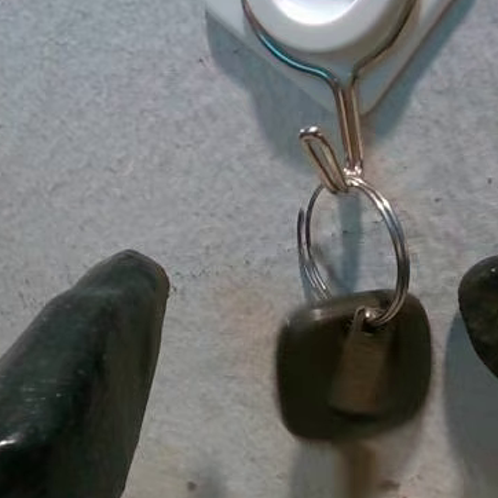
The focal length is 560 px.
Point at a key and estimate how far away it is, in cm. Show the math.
Location: (340, 395)
Edges: (277, 376), (431, 357)
Size in the image = sqrt((431 - 277)^2 + (376 - 357)^2) = 155 px
True size: about 3.2 cm
Distance from the camera = focal length * true size / size in the image = 560 * 3.2 / 155 = 11.6 cm
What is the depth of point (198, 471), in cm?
16.6
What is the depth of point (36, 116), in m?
0.147
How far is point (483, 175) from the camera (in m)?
0.100
